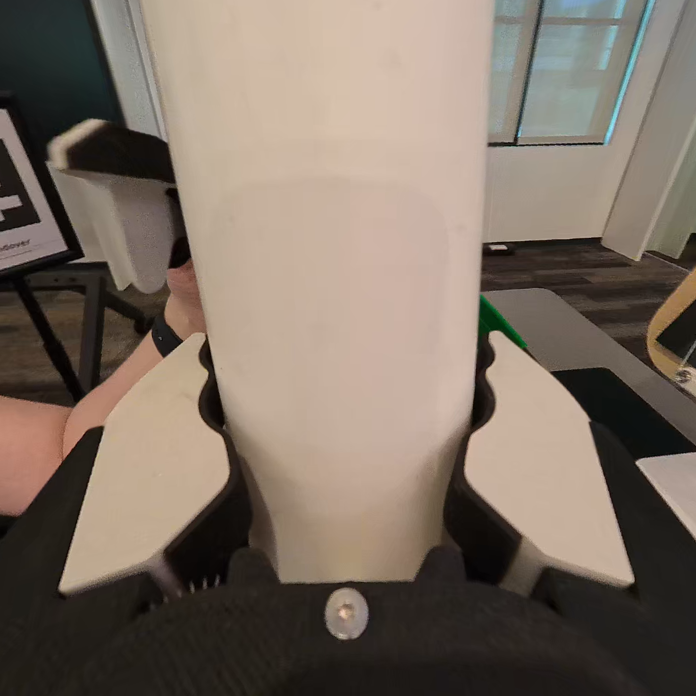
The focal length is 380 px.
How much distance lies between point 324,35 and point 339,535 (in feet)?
0.328

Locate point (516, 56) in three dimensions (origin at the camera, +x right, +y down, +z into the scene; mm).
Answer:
(1113, -1911, 2500)

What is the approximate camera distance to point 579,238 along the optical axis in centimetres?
327.1

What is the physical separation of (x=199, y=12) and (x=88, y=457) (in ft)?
0.270

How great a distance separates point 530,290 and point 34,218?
1.014 m

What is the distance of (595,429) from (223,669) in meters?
0.082

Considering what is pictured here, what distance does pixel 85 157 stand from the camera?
4.35 inches

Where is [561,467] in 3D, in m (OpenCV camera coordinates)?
(0.042, 0.024, 0.075)

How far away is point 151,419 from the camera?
0.088m

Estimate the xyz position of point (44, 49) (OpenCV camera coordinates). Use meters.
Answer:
(-0.817, -0.800, 1.038)

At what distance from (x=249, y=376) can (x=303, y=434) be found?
0.68 inches

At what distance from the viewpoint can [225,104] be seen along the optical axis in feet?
0.208

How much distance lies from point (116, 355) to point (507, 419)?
6.914ft

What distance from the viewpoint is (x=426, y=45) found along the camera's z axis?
0.200ft

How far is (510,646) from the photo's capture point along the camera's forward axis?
0.153 feet

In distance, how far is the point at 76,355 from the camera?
1874mm

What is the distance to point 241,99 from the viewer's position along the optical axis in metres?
0.062

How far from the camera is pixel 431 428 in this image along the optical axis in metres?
0.088
